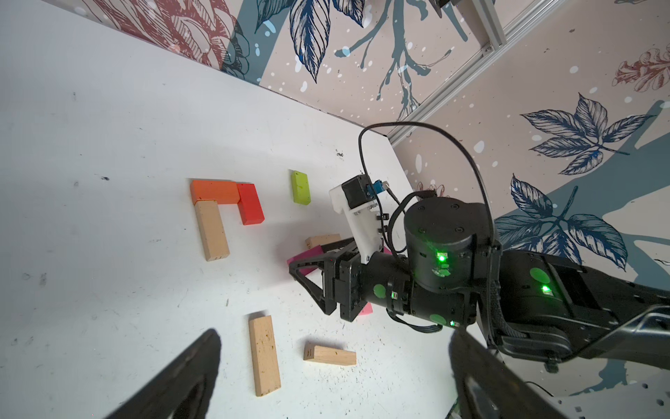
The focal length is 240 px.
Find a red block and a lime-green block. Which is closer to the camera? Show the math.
Red block: at (252, 215), depth ≈ 35.2 cm
Lime-green block: at (298, 178), depth ≈ 45.5 cm
Compare the depths: 35.2 < 45.5
Closer: red block
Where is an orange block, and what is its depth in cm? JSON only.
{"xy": [220, 191], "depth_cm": 33.6}
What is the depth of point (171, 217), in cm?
29.5
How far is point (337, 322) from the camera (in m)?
0.380
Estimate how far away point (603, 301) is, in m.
0.193
